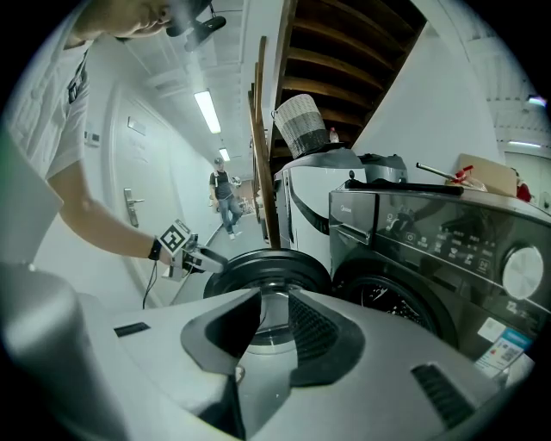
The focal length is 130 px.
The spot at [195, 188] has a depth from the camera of 8 ft.
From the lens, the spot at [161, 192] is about 4 ft away.
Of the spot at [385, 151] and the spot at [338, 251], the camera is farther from the spot at [385, 151].
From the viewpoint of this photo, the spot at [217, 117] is 5 ft away.
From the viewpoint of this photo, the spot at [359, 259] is 1 ft away.
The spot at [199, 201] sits 8 ft from the camera.
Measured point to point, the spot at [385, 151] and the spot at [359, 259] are 6 ft apart.
